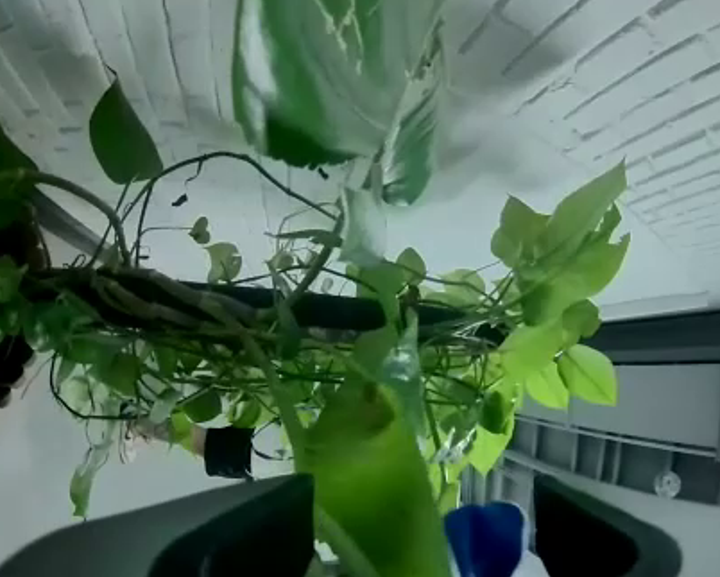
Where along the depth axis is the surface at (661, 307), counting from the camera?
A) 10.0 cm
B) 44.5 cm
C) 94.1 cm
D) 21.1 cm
C

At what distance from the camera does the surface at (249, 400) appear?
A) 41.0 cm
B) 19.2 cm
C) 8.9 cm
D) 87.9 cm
A

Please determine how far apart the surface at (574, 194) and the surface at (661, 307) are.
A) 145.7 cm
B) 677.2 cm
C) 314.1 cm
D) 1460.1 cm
A

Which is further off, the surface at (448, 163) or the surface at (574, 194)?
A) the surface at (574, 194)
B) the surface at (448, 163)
B

